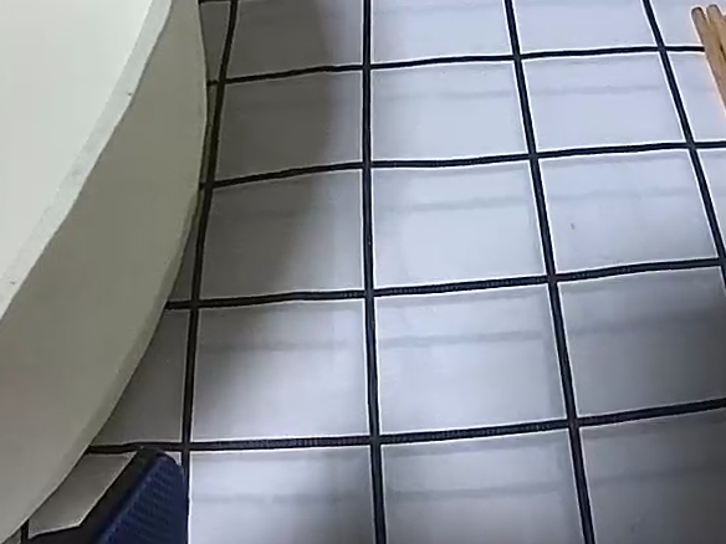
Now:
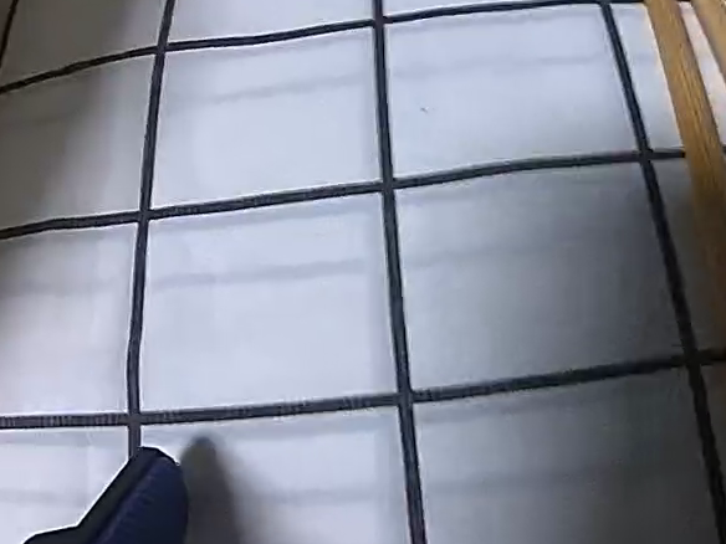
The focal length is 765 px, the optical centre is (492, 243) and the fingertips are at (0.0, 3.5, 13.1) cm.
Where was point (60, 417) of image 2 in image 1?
[309, 440]
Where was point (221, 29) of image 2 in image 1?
[410, 153]
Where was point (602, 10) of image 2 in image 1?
[690, 153]
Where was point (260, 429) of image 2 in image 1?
[471, 444]
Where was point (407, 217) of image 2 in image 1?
[567, 301]
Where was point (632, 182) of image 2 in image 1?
[715, 279]
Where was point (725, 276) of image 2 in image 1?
out of view
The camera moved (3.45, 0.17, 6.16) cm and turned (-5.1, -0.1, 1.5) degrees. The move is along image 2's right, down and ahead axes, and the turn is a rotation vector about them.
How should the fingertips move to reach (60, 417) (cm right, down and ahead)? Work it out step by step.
Same point in image 1: (309, 440)
Lens distortion: too large to triangulate
Depth: about 11.7 cm
Right of the camera: about -7.6 cm
Down from the camera: about 3.1 cm
Offset = (right, down, depth) - fingertips = (-7.6, 3.1, 11.7) - (0.0, 3.5, 13.1) = (-7.6, -0.4, -1.4) cm
Is that point where the fingertips would close? no
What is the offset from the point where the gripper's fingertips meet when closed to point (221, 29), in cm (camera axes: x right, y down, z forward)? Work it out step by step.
Same point in image 1: (410, 153)
Lens distortion: too large to triangulate
Depth: about 15.3 cm
Right of the camera: about -5.8 cm
Down from the camera: about -4.6 cm
Offset = (right, down, depth) - fingertips = (-5.8, -4.6, 15.3) - (0.0, 3.5, 13.1) = (-5.8, -8.1, 2.2) cm
Is that point where the fingertips would close? no
